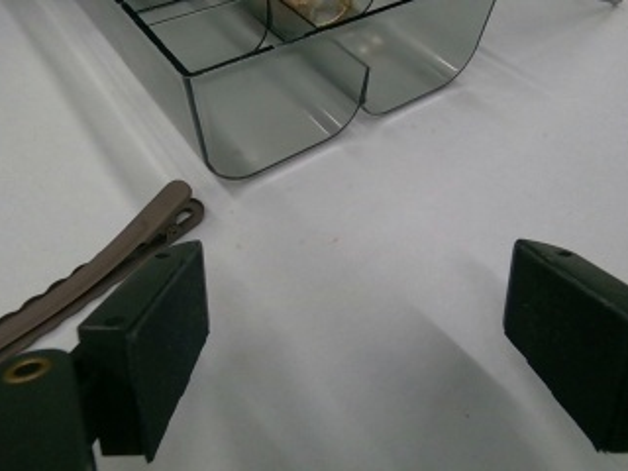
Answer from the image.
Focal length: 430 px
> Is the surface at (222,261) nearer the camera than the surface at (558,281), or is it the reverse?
the surface at (558,281)
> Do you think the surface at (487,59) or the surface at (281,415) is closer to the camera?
the surface at (281,415)
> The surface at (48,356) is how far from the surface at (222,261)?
~6.6 cm
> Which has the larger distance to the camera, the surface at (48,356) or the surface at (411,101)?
the surface at (411,101)
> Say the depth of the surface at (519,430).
~10.2 cm
